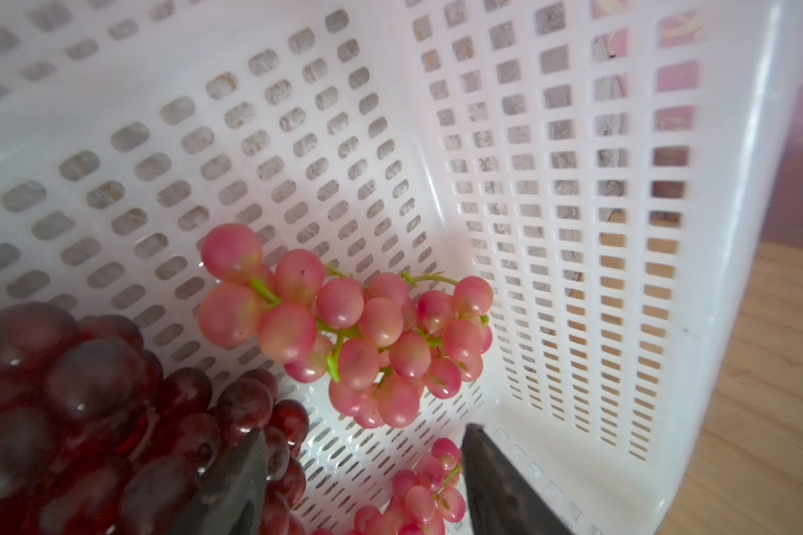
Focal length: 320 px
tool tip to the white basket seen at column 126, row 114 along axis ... 42 millimeters
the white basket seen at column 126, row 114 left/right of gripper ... left
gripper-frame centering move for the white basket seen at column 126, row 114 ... 72 millimeters left; 81 millimeters up
